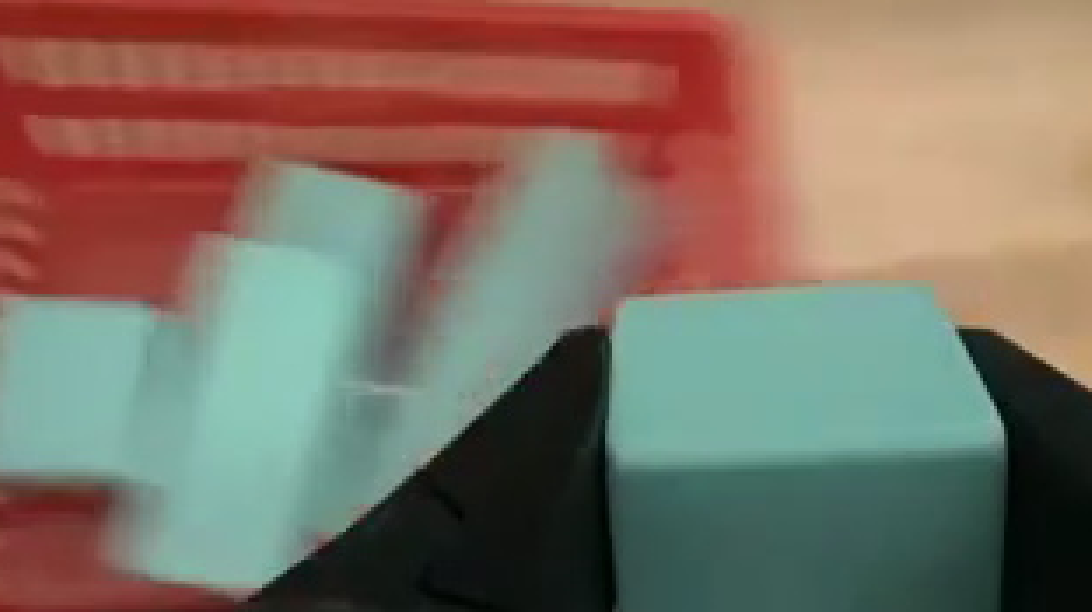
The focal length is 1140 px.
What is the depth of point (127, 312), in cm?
20.3
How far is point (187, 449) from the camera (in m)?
0.197
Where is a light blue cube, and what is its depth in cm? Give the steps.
Location: (806, 431)
Edges: (614, 520), (1002, 501)
Size in the image = √((1002 − 614)² + (520 − 501)²) = 388 px
True size ≈ 2.9 cm
Distance = focal length × true size ÷ size in the image = 1140 × 2.9 ÷ 388 = 8.5 cm
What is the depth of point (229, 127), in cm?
23.2
